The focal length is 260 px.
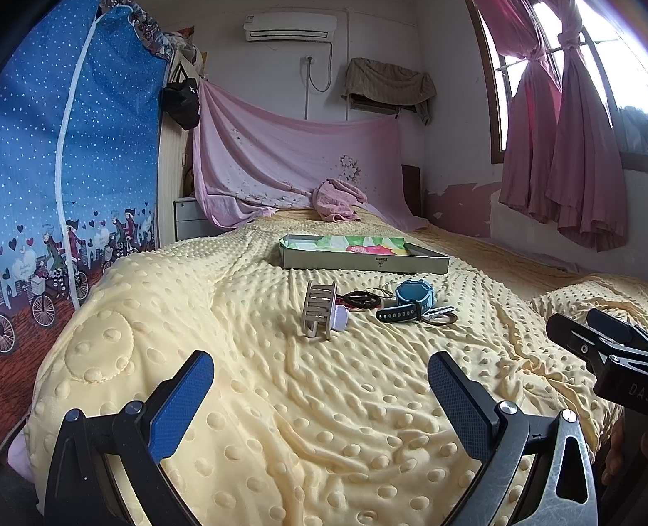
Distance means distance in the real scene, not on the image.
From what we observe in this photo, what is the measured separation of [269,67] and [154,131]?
1.304 m

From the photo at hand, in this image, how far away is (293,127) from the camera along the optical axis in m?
1.836

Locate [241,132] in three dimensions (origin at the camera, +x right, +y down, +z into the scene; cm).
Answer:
(-62.5, -101.8, 172.2)

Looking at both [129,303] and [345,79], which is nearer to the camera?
[129,303]

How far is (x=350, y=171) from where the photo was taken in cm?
195.1

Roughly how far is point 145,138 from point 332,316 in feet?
4.162

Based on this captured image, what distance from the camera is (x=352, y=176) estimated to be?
1.954m

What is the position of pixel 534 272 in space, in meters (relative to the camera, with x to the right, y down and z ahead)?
(0.831, 0.021, 0.757)

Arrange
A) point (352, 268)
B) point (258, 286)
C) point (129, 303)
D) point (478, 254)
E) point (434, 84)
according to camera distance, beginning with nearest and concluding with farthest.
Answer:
point (129, 303) → point (258, 286) → point (352, 268) → point (478, 254) → point (434, 84)

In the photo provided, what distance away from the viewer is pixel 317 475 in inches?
4.55

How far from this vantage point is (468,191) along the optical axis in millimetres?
1502

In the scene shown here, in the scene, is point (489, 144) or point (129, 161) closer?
point (129, 161)

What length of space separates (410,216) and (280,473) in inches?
76.74

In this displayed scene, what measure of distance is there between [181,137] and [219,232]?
757mm

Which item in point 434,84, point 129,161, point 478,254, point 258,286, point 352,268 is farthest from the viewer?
point 434,84

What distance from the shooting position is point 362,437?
14.3 centimetres

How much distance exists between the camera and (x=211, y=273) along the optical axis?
12.50 inches

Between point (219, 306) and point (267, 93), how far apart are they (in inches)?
83.67

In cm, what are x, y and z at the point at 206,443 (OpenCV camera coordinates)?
(-6.3, 9.5, 10.1)

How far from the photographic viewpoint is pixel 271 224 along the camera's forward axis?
1.205 meters

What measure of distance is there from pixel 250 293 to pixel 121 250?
2.813 ft

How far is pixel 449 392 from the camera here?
0.080 m

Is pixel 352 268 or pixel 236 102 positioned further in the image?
pixel 236 102
